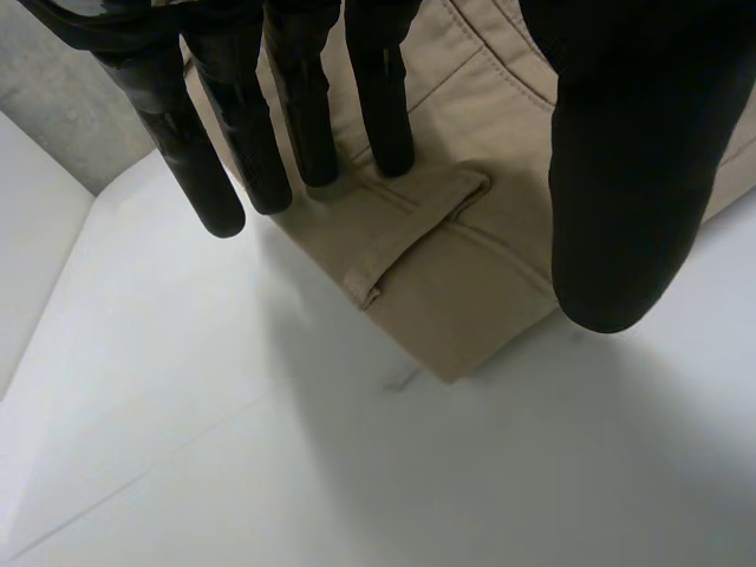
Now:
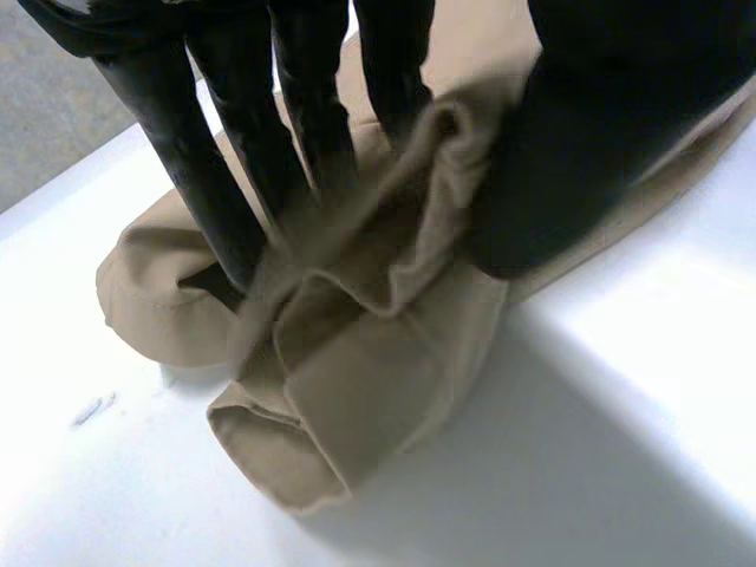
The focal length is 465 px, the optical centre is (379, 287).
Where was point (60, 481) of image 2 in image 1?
[406, 482]
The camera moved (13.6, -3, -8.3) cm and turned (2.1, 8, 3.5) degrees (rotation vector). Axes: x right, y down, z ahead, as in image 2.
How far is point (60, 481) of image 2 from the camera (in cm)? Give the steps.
Same point in image 1: (406, 482)
Lens distortion: small
With the camera's turn undone = (406, 482) rotated by (-2.1, -8, -3.5) degrees = (354, 502)
Shift in x = 354 - 60 = 294 px
Pixels from centre = 354 - 379 = -25 px
Depth = (focal length * move right - pixels from centre * move ahead) / shift = (465 * 13.6 - (-25) * (-8.3)) / 294 = (6324 - 207.5) / 294 = 6116.5 / 294 = 20.8 cm
